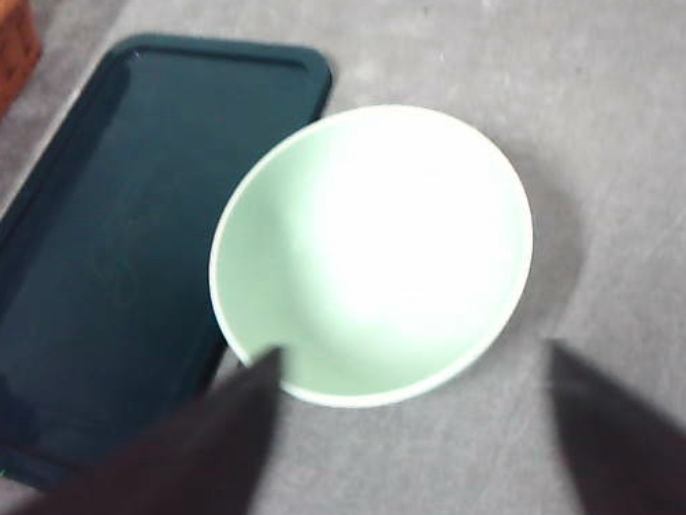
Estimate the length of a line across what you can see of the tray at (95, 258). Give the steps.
True size ≈ 26.4 cm
Opposite edges: (25, 482), (207, 40)
Size in pixels = √((207 − 25)² + (482 − 40)²) = 478 px
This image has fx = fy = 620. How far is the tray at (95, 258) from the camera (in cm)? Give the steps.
Depth = focal length × true size ÷ size in pixels = 620 × 26.4 ÷ 478 = 34.2 cm
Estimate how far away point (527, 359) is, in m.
0.275
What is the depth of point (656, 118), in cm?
32.2
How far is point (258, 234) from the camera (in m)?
0.295
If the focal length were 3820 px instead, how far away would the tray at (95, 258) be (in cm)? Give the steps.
Depth = focal length × true size ÷ size in pixels = 3820 × 26.4 ÷ 478 = 211.0 cm
